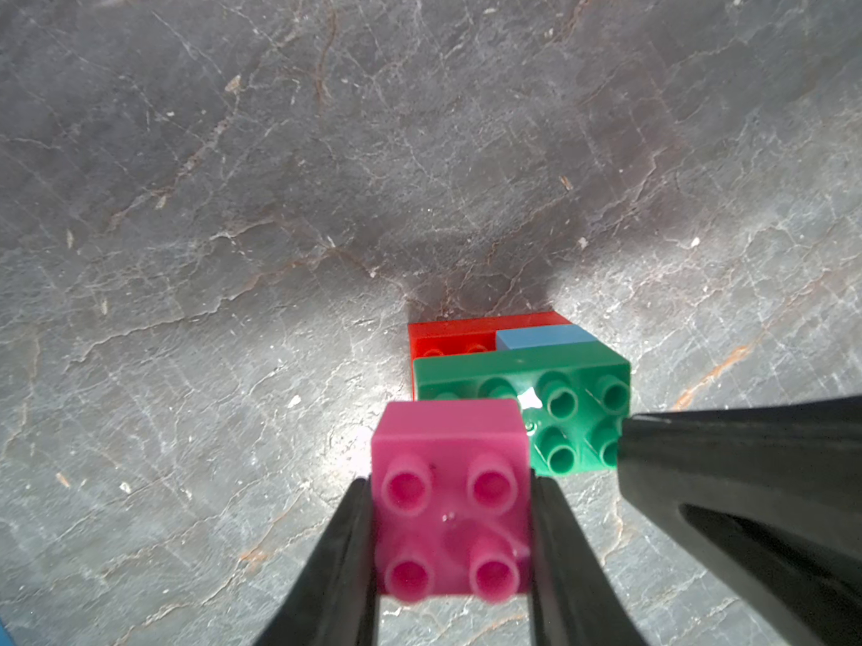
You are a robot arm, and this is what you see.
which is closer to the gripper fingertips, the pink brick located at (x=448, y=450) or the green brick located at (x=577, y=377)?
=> The pink brick.
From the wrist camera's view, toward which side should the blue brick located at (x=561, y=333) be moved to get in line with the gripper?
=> Left.
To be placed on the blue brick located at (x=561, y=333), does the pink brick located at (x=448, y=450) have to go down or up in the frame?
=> Up.
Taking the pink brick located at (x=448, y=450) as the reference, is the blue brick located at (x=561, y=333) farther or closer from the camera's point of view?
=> Farther.
